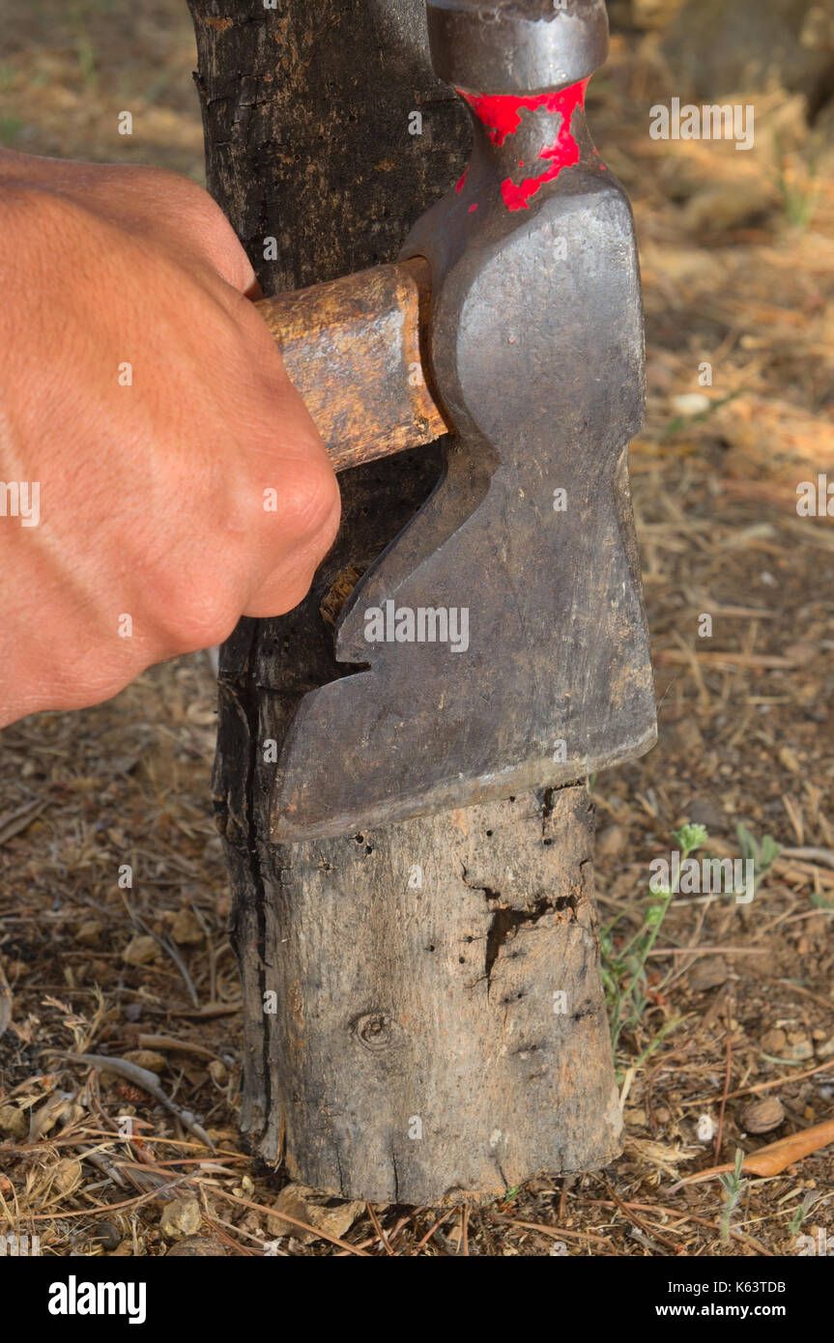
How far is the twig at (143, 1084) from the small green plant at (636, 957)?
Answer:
The distance from the twig at (143, 1084) to the small green plant at (636, 957) is 12.4 centimetres.
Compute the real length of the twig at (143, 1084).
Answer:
Lengthwise, the twig at (143, 1084) comes in at around 4.5 centimetres.
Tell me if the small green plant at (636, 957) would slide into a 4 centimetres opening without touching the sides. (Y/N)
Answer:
Y
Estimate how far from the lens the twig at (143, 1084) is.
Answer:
The range from the camera to the twig at (143, 1084) is 48.9 centimetres.
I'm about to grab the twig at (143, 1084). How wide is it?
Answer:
From the image, the width of the twig at (143, 1084) is estimated at 0.4 centimetres.
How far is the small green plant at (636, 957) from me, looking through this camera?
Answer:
The small green plant at (636, 957) lies at roughly 51.5 centimetres from the camera.
